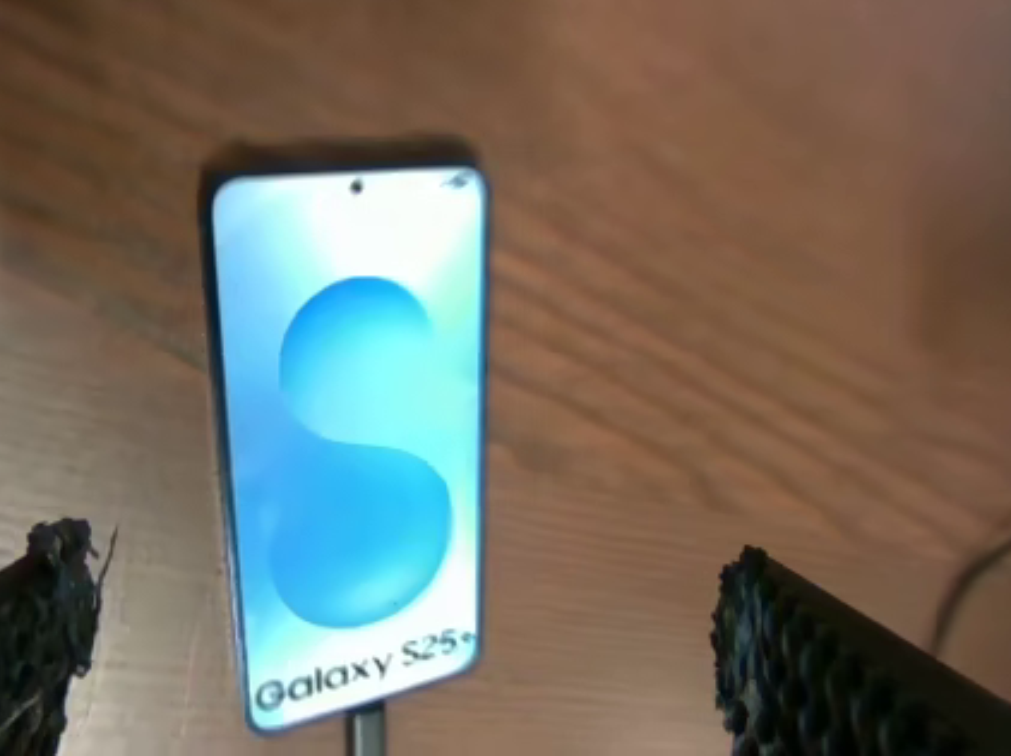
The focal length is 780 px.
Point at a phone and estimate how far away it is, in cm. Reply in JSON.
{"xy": [342, 226], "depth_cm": 19.3}
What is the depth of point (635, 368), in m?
0.259
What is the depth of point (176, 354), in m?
0.192
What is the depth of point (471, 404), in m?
0.222
